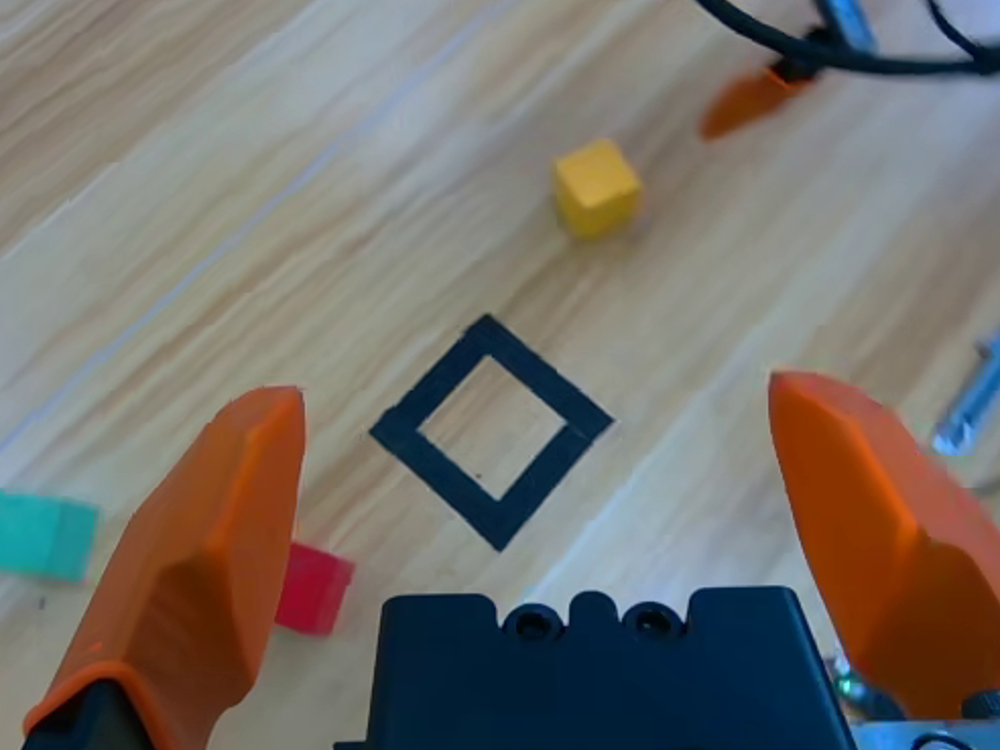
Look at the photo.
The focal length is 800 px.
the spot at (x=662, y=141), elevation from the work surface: 0.0 centimeters.
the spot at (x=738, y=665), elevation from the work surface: 37.4 centimeters.
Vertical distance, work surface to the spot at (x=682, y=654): 37.3 centimeters.
